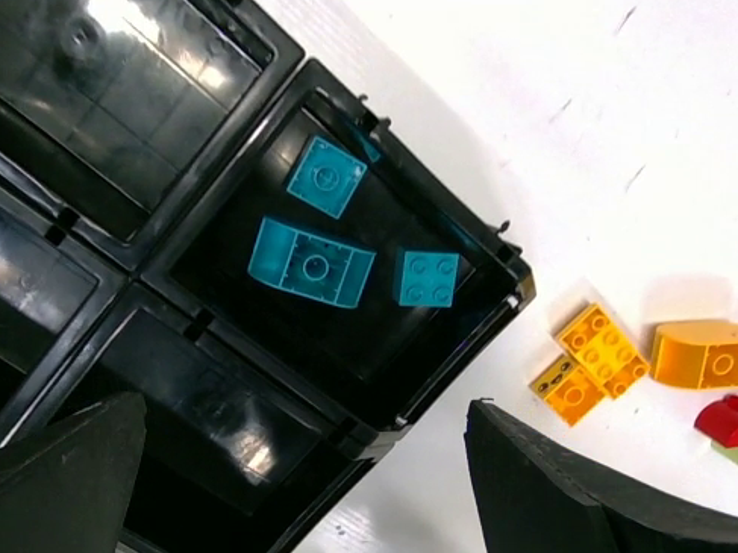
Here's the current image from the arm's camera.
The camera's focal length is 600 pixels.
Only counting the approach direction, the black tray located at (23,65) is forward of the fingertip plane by 0.211 m.
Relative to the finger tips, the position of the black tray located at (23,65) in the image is higher.
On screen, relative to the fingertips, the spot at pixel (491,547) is lower.
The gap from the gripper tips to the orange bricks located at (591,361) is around 0.283 m.
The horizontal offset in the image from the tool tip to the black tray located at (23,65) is 0.147 m to the left.
